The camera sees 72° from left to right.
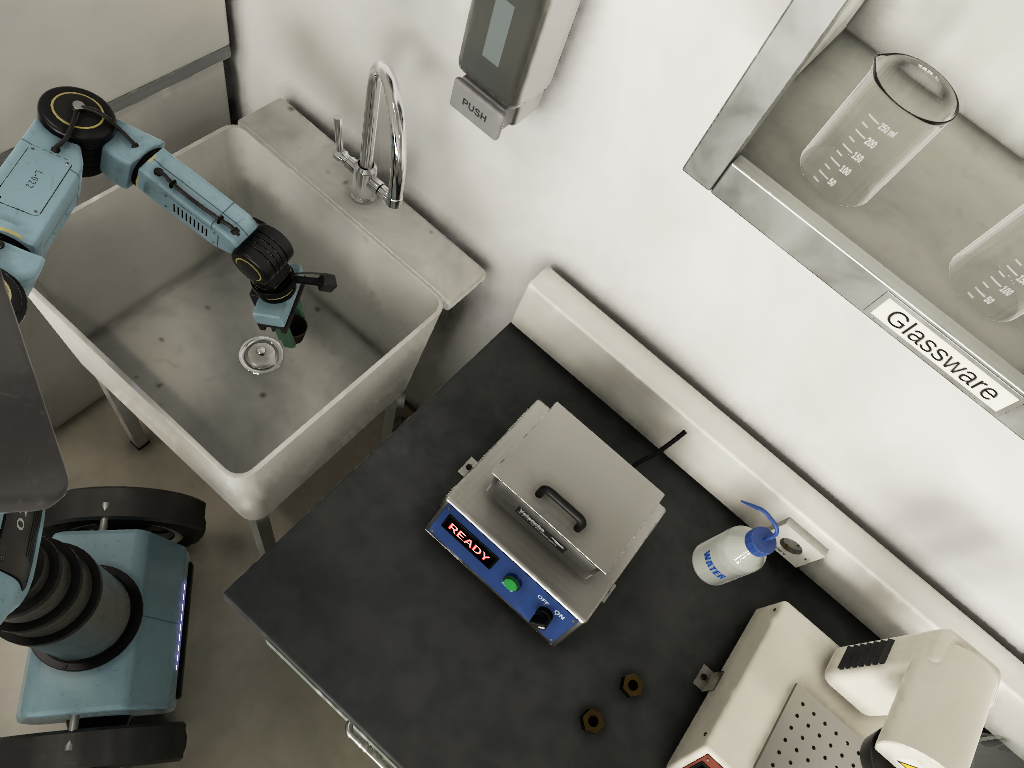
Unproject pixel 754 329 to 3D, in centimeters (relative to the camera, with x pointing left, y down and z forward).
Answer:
(-36.1, -8.1, 105.8)

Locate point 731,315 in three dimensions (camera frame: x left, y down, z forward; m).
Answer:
(-0.330, -0.103, 1.069)

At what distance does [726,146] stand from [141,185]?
864mm

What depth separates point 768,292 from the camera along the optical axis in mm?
999

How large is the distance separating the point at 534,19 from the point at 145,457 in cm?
157.3

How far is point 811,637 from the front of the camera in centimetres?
108.5

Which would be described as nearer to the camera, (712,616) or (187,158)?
(712,616)

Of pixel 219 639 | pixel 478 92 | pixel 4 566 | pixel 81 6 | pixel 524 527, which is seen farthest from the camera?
pixel 219 639

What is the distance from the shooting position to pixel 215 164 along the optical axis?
1397 mm

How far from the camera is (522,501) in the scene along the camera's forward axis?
0.984 m

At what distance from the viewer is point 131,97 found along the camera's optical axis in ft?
4.341

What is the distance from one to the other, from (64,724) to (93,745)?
38.7 cm

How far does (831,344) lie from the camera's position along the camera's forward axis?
98.8cm

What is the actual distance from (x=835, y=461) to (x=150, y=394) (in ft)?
4.151

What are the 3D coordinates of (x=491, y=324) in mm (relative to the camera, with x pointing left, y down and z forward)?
(43, -126, 1508)

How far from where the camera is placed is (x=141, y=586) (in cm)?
142.8

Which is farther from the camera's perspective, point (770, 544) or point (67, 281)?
point (67, 281)

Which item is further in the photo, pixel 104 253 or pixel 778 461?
pixel 104 253

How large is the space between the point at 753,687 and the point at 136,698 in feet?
3.721

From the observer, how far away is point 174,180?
1023 millimetres

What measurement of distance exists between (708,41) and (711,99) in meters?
0.068

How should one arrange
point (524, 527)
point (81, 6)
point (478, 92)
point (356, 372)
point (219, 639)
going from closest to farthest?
point (478, 92) → point (524, 527) → point (81, 6) → point (356, 372) → point (219, 639)

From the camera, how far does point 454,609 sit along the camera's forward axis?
106.9cm
